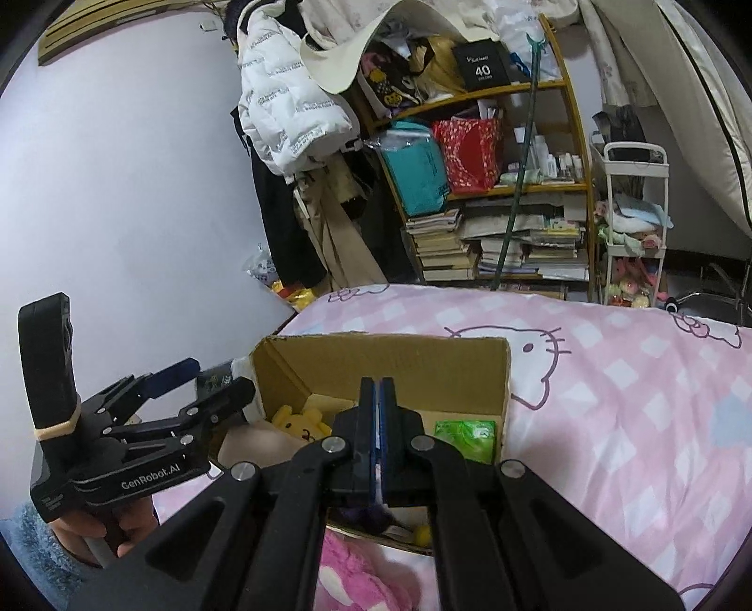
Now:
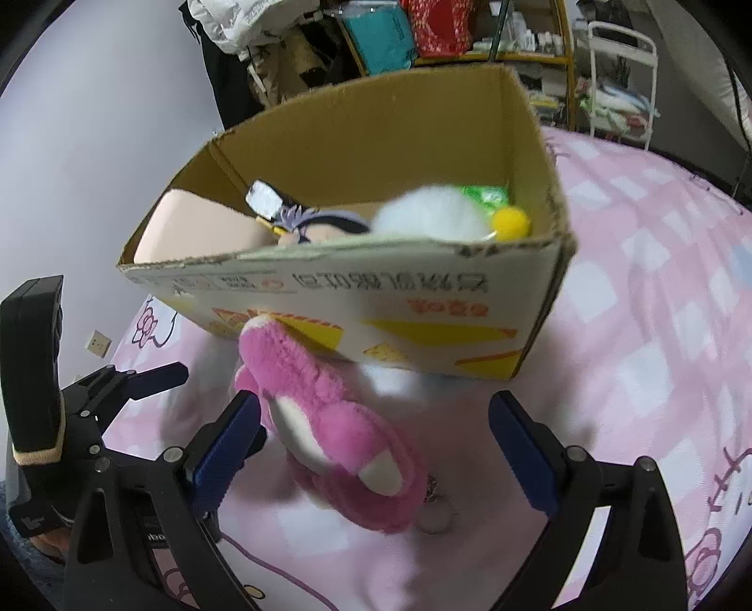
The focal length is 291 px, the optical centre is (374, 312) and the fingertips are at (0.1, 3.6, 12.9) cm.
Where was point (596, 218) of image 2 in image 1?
[578, 425]
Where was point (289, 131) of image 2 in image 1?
[335, 353]
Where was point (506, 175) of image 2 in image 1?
[500, 410]
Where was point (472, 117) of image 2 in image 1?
[478, 370]
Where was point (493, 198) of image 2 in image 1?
[482, 434]
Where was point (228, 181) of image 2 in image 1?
[284, 375]
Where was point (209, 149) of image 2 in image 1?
[264, 345]
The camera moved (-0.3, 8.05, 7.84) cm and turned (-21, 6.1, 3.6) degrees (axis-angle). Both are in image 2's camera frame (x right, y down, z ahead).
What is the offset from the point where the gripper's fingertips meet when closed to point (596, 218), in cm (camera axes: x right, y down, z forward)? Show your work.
In image 1: (578, 425)
Lens distortion: too large to triangulate
Estimated depth ≈ 16.8 cm
Right of the camera ≈ 17.2 cm
Down from the camera ≈ -7.3 cm
From the fingertips = (right, down, depth) − fingertips = (17.2, -7.3, 16.8) − (0.1, 3.6, 12.9) = (17.1, -10.9, 3.9) cm
Between the fingers? no
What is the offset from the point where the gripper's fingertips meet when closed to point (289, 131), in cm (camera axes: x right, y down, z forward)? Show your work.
In image 1: (335, 353)
Lens distortion: too large to triangulate
Estimated depth ≈ 18.2 cm
Right of the camera ≈ -6.4 cm
Down from the camera ≈ -13.6 cm
From the fingertips = (right, down, depth) − fingertips = (-6.4, -13.6, 18.2) − (0.1, 3.6, 12.9) = (-6.5, -17.2, 5.3) cm
Between the fingers? no
